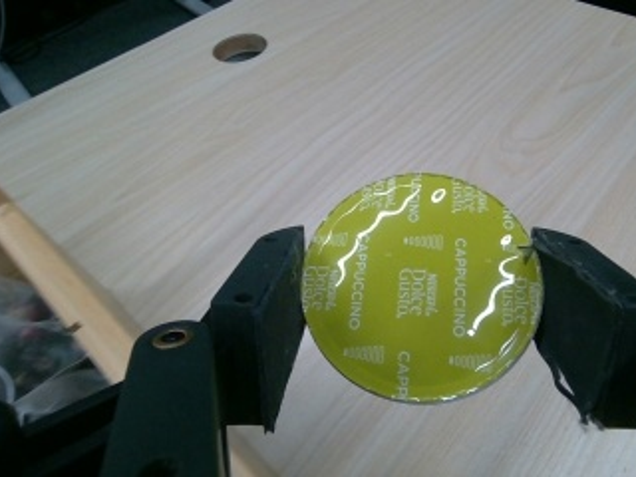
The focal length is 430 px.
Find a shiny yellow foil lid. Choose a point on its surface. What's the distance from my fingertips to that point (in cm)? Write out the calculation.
Where the fingertips would meet: pixel (416, 267), depth ≈ 11.4 cm
Shiny yellow foil lid: pixel (422, 293), depth ≈ 8.3 cm
Forward = object depth - fingertip depth = 8.3 - 11.4 = -3.1 cm
Right of the fingertips ≈ -0.1 cm
Down from the fingertips ≈ 0.3 cm
Straight-line distance = √(forward² + right² + down²) = √((-3.1)² + (-0.1)² + 0.3²) = 3.1 cm
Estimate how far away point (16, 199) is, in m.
0.288
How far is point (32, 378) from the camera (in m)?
0.152
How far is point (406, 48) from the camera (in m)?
0.376
